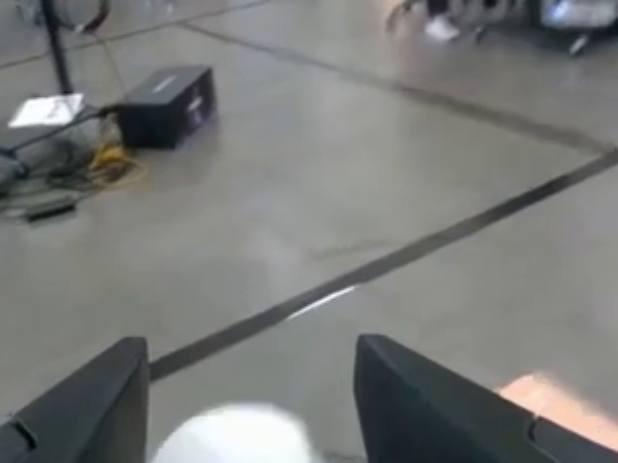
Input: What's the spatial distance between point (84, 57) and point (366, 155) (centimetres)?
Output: Approximately 212.0 centimetres.
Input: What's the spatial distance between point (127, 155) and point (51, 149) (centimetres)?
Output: Approximately 37.8 centimetres.
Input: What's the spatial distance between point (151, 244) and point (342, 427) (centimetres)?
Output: Approximately 100.5 centimetres.
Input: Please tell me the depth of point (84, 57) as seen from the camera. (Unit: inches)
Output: Approximately 150.8 inches.
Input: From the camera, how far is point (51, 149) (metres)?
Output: Approximately 2.857 metres.
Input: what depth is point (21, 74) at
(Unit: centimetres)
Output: Approximately 363.5 centimetres.
